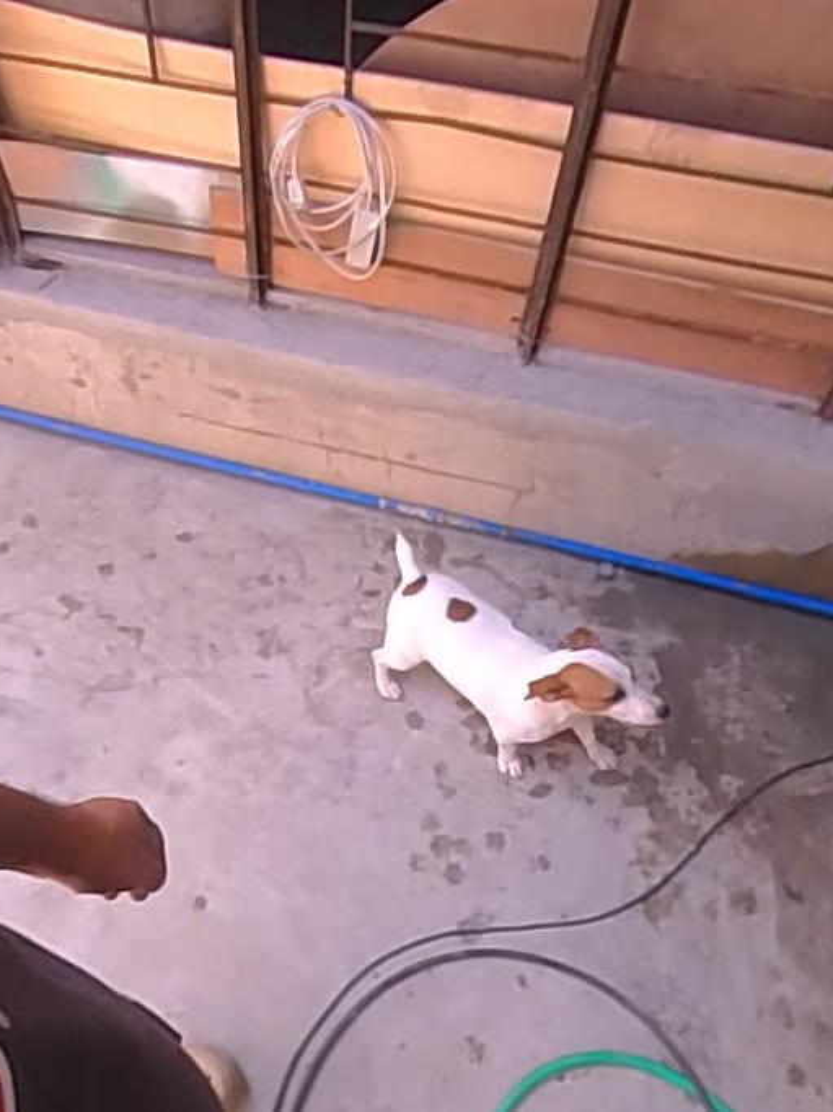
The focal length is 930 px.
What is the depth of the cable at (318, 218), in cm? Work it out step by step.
Endpoints: (341, 95), (341, 275)
Actual size ≈ 30.5 cm
Size in the image = 275 − 95 = 180 px
Distance from the camera = focal length × actual size ÷ size in the image = 930 × 30.5 ÷ 180 = 157.6 cm
